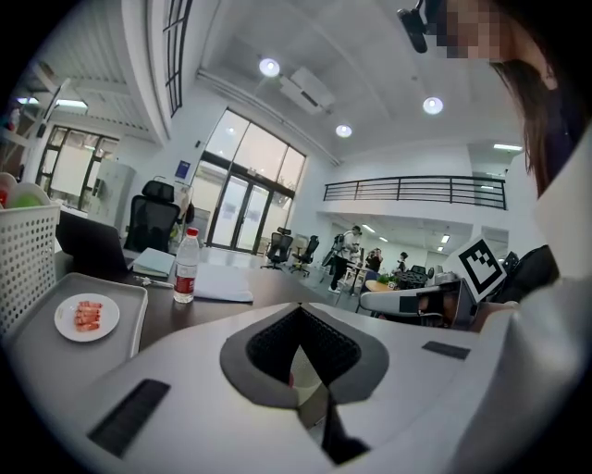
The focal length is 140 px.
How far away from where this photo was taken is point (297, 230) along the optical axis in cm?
521.2

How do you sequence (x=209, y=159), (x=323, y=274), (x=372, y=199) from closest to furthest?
(x=209, y=159) → (x=372, y=199) → (x=323, y=274)

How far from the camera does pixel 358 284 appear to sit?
4331mm

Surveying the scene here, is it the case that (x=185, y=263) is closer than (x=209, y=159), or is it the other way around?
(x=185, y=263)

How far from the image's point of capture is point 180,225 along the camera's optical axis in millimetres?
2623

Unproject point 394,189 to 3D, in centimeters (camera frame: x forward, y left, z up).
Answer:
(365.2, -291.7, 138.4)

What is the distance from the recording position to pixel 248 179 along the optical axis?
415.4 centimetres

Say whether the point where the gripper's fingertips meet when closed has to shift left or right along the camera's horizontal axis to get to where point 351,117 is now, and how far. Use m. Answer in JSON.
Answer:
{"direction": "right", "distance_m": 1.841}

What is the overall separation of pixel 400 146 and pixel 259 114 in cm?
489.9

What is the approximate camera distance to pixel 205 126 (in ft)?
9.420

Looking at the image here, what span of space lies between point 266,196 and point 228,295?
4.574m

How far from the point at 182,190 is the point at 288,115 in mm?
4066

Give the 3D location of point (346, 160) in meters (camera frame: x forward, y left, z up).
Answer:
(5.338, -2.030, 3.140)

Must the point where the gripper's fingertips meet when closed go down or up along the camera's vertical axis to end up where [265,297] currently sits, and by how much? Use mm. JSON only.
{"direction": "down", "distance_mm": 209}

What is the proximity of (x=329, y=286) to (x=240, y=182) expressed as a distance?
4058mm

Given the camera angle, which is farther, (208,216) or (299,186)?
(299,186)

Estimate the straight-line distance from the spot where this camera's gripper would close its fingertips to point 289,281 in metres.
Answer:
0.759

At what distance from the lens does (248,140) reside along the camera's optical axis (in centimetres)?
393.1

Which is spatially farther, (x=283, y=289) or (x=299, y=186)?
(x=299, y=186)

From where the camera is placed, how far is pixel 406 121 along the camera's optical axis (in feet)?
9.841

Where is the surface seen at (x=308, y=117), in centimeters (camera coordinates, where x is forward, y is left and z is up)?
(425.7, -37.6, 434.6)

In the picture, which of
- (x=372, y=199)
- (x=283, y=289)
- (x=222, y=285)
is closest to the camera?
(x=222, y=285)

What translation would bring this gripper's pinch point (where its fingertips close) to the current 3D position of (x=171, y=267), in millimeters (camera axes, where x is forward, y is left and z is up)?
(353, 541, -82)

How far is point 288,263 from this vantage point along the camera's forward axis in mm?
4647

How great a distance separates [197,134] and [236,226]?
2890 millimetres

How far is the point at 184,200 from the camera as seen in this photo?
2553 millimetres

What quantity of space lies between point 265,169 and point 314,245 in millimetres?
3039
